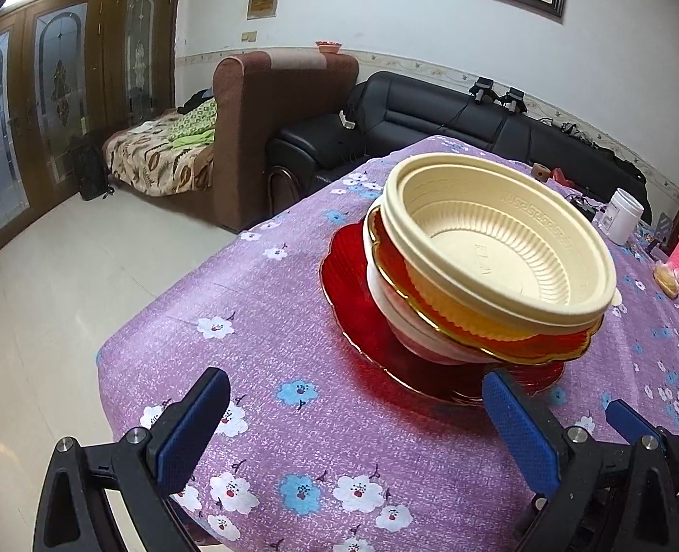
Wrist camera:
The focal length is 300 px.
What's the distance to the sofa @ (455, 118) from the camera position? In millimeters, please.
1308
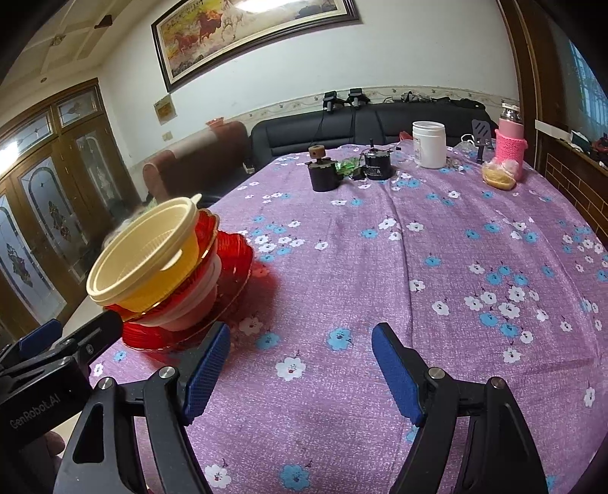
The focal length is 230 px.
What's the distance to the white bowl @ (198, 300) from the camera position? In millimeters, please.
207
